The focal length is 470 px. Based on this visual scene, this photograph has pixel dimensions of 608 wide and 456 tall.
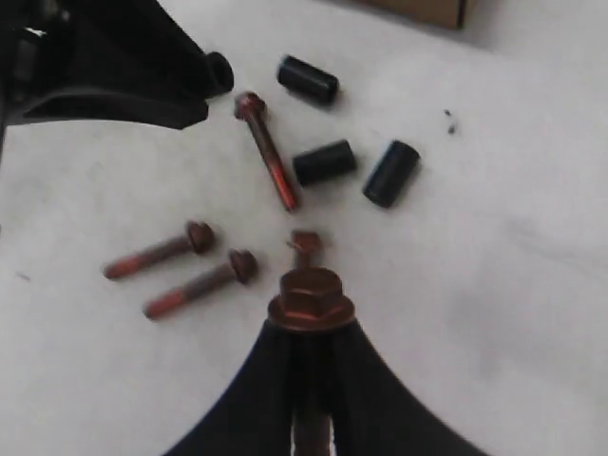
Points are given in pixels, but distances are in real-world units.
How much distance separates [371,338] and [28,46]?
0.651ft

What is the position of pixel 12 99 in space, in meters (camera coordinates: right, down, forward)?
(-0.095, -0.036, 0.152)

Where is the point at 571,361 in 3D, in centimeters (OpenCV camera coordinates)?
(12.5, 7.1, 22.3)

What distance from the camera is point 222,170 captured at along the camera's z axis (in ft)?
0.95

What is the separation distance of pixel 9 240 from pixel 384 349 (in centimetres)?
25.9

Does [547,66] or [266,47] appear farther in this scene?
[266,47]

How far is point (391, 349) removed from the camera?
0.802 ft

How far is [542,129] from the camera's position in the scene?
9.75 inches

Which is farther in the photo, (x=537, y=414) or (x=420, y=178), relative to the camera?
(x=420, y=178)

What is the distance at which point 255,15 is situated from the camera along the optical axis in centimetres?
30.3

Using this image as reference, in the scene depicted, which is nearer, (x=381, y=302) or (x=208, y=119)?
(x=381, y=302)

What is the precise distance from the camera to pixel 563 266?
0.23m

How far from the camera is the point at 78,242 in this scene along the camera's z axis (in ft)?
1.00

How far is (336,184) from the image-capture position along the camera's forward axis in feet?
0.89

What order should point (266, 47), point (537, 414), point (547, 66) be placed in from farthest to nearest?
1. point (266, 47)
2. point (547, 66)
3. point (537, 414)

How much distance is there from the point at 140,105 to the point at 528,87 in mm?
199

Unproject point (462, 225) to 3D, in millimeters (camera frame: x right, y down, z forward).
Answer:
(82, 8, 248)

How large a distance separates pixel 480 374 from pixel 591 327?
57mm

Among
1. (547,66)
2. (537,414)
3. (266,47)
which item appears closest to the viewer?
(537,414)

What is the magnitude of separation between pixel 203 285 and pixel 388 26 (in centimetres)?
18.7

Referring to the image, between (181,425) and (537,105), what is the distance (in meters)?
0.26

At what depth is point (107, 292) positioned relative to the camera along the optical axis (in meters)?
0.29

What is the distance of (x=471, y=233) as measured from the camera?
0.808 ft
